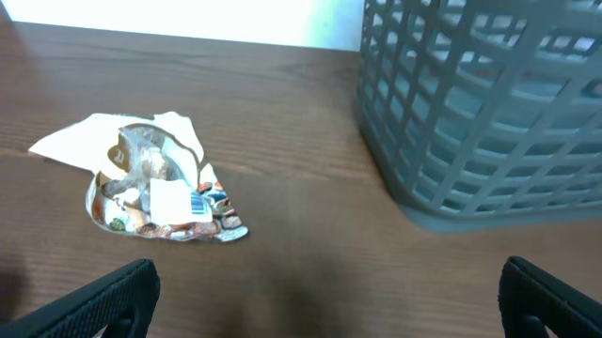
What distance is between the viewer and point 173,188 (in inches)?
10.34

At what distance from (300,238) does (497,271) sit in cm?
17.4

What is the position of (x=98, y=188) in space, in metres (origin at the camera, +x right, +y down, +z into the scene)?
(-0.155, 0.014, 0.228)

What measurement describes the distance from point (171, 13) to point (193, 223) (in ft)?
1.559

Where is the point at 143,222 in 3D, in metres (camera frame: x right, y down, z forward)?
(-0.121, 0.040, 0.231)

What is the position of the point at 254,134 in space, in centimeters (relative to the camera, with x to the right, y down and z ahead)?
(-6.0, -4.3, 37.6)

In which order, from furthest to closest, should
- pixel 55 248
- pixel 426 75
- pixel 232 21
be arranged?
pixel 232 21
pixel 55 248
pixel 426 75

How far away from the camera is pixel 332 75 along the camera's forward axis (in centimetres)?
50.8

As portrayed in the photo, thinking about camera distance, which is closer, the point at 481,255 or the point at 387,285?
the point at 387,285

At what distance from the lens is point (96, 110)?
0.387 metres

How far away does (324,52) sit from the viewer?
573 mm

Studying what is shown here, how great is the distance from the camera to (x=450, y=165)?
0.745 ft

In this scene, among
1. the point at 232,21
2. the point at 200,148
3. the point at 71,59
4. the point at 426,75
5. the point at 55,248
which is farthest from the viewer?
the point at 232,21

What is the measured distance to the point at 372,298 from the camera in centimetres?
24.0

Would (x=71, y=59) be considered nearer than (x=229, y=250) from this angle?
No

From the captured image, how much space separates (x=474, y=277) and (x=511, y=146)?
11.7 centimetres

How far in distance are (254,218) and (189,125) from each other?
6.13 inches

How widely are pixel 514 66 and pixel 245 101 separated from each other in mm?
332

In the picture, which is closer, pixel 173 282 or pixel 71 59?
pixel 173 282

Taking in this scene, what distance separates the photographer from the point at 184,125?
1.191 ft

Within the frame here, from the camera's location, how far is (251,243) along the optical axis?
0.873 feet

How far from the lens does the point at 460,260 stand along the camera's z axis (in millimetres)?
270

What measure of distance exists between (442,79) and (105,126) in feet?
0.948
